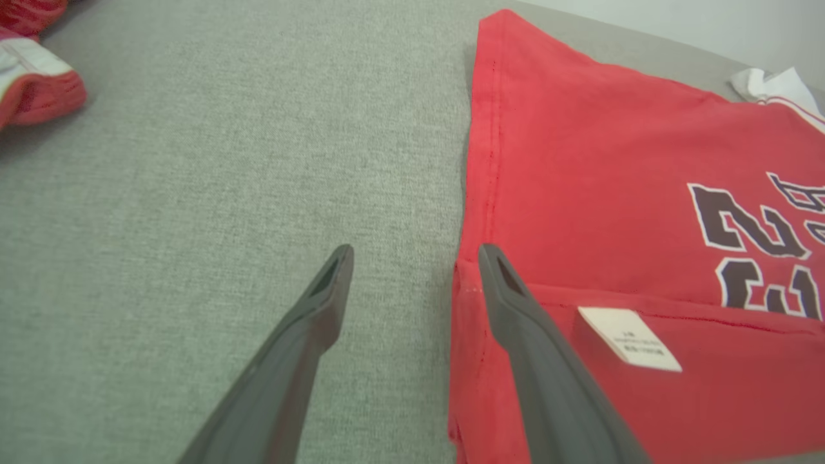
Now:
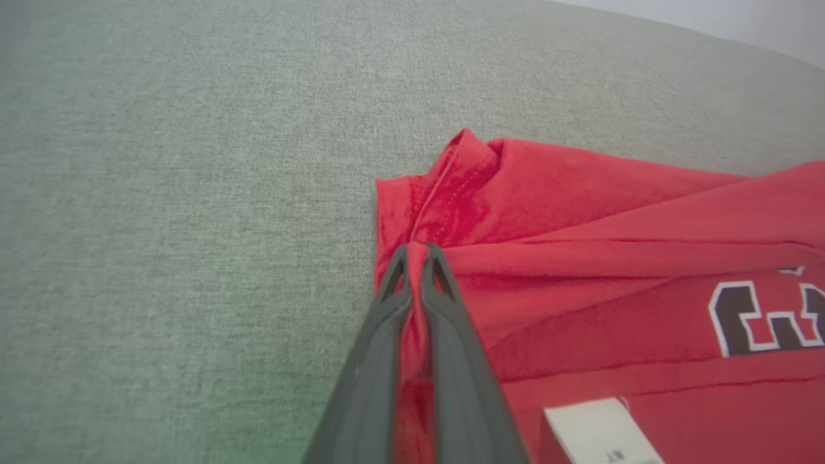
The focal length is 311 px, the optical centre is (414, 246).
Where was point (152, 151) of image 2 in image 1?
[292, 105]
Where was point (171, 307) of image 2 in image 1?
[314, 211]
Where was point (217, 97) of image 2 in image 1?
[336, 72]
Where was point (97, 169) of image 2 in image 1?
[253, 113]
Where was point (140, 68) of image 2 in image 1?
[275, 44]
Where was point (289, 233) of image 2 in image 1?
[395, 172]
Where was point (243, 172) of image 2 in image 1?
[360, 127]
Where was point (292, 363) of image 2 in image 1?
[399, 258]
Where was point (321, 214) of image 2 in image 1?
[418, 162]
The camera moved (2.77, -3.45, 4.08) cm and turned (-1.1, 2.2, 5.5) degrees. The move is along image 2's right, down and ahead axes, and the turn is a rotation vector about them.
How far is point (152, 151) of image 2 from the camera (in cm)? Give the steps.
Match in image 1: (292, 105)
Lens distortion: too large to triangulate
Depth by eye ≈ 12.4 cm
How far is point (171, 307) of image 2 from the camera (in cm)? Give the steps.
Match in image 1: (314, 211)
Lens distortion: small
With the camera's turn undone = (314, 211) rotated by (1.1, -2.2, -5.5) degrees = (297, 215)
Parallax in x = 297 - 171 = 126 px
Pixels from centre = 297 - 414 = -117 px
Depth = (focal length * move right - pixels from centre * move ahead) / parallax = (311 * 2.77 - (-117) * 4.08) / 126 = (861.47 - (-477.36)) / 126 = 1338.83 / 126 = 10.6 cm
